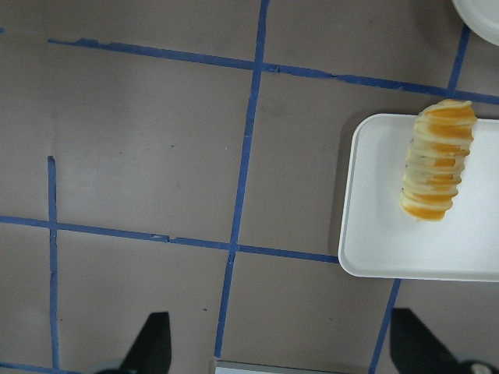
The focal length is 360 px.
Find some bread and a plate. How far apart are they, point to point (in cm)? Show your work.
Bread: at (439, 148), depth ≈ 41.3 cm
Plate: at (385, 243), depth ≈ 49.8 cm
Offset across the image ≈ 12.5 cm
Depth offset = 49.8 - 41.3 = 8.5 cm
Straight-line distance = √(offset across the image² + depth offset²) = √(12.5² + 8.5²) = 15.1 cm
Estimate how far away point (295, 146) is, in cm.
46.2
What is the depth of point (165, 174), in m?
0.47
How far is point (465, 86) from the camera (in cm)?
44.3
